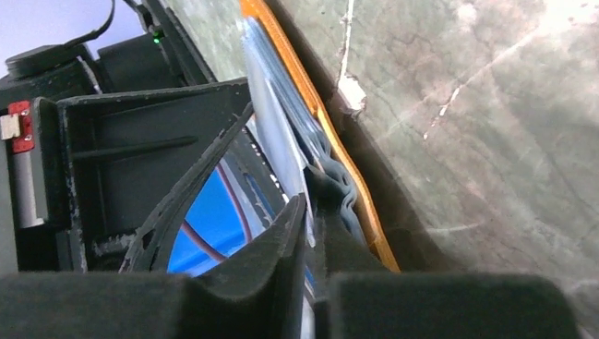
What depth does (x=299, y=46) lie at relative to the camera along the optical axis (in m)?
0.136

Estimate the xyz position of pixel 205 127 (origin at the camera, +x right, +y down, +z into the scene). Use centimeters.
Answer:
(-4.3, -2.0, 18.6)

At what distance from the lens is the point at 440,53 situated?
7.6 cm

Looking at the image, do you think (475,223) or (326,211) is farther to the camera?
(326,211)

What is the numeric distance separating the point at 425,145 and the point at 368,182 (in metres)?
0.041

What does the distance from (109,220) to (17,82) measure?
8.18 inches

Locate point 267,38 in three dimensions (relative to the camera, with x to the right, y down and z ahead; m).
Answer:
(-0.011, -0.045, 0.136)

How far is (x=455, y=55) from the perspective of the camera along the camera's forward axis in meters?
0.072

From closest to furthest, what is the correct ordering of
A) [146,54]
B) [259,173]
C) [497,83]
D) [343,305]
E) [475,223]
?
[343,305] → [497,83] → [475,223] → [259,173] → [146,54]

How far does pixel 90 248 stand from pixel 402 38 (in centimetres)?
14.8

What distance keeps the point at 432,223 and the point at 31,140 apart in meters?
0.149

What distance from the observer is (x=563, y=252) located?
0.228ft

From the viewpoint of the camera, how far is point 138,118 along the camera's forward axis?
18.3cm

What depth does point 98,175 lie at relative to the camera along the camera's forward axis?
17.8cm

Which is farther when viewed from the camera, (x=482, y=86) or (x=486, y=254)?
(x=486, y=254)

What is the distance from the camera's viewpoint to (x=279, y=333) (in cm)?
7.0

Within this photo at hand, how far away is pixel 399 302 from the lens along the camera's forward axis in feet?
0.103

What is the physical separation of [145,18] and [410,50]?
381 mm

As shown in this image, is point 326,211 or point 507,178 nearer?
point 507,178

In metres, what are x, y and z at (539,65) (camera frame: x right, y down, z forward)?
(0.036, -0.016, 0.058)

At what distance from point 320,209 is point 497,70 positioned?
0.075 meters

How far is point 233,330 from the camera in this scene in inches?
1.92

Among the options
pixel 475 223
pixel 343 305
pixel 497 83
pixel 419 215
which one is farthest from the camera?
pixel 419 215
